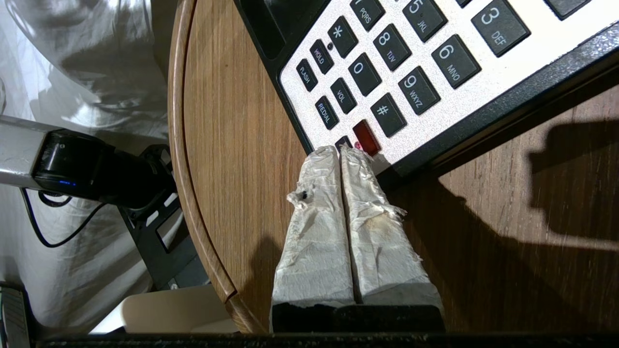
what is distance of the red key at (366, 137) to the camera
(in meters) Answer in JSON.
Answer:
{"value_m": 0.132}
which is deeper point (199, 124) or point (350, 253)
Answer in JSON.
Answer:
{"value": "point (199, 124)"}
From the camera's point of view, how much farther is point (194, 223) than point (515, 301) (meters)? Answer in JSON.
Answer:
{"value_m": 0.150}
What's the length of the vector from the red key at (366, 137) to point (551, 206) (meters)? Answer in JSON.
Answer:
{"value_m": 0.078}
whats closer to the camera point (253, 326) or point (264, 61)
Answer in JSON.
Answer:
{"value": "point (264, 61)"}
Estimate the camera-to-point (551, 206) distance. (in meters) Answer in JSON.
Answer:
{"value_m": 0.123}
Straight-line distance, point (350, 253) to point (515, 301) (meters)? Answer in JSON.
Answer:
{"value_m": 0.102}
